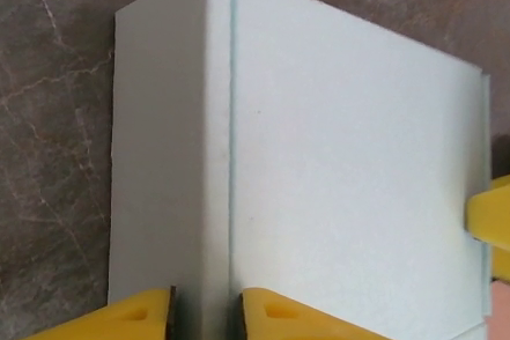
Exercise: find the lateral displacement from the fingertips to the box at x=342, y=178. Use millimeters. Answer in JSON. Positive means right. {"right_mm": 36}
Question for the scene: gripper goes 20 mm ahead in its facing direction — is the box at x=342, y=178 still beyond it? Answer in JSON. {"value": true}
